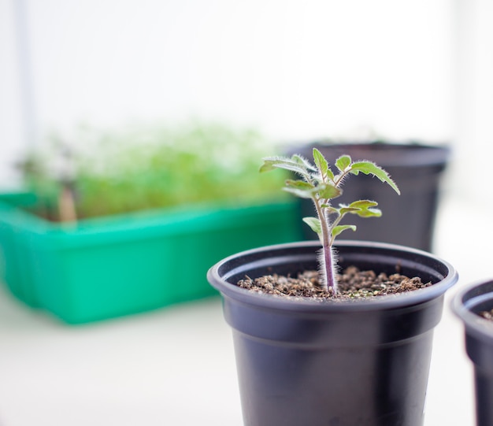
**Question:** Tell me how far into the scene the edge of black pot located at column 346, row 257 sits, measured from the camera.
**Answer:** Approx. 42.4 centimeters.

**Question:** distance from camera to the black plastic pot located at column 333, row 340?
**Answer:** Approx. 35.0 centimeters.

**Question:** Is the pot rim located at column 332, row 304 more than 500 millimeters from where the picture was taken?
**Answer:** No.

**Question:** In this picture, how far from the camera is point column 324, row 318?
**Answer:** Approx. 34.7 centimeters.

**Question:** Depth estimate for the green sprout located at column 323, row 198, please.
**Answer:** Approx. 36.2 centimeters.

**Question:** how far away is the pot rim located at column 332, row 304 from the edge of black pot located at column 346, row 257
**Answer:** Approx. 8.3 centimeters.

